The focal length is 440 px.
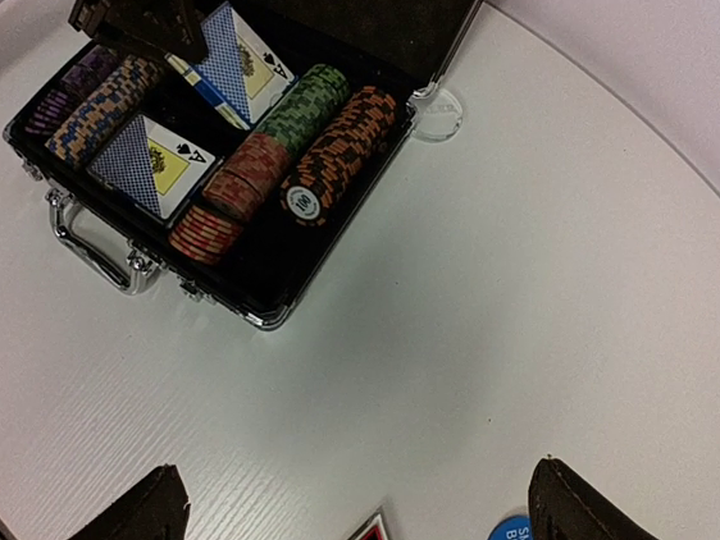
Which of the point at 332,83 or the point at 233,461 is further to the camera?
the point at 332,83

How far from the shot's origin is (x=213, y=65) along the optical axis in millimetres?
298

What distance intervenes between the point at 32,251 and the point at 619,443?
0.506 meters

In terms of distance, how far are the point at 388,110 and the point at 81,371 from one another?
0.300 m

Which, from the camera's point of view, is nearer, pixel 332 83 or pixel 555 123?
pixel 332 83

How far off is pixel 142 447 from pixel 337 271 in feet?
0.617

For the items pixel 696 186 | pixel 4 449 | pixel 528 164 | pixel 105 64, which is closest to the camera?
pixel 4 449

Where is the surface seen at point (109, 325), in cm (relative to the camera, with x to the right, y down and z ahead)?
(-18.1, 4.0, 28.2)

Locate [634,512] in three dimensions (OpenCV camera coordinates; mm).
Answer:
(235, 207, 286)

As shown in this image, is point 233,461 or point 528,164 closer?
point 233,461

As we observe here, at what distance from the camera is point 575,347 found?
32.5cm

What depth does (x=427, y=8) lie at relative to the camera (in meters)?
0.298

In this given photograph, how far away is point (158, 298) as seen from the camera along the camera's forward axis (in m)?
0.294

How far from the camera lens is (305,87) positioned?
12.22 inches

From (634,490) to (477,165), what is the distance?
0.317 metres

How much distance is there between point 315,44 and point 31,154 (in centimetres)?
25.0

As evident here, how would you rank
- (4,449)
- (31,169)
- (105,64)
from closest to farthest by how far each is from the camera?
(4,449) → (31,169) → (105,64)

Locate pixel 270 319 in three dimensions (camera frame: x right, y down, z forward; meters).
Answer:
(-0.054, 0.030, 0.265)

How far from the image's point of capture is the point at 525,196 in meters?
0.363

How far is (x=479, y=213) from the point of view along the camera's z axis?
351 mm

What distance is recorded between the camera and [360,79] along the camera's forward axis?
328mm

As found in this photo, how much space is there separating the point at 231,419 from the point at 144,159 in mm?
199

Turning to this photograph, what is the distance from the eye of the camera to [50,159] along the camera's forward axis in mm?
271
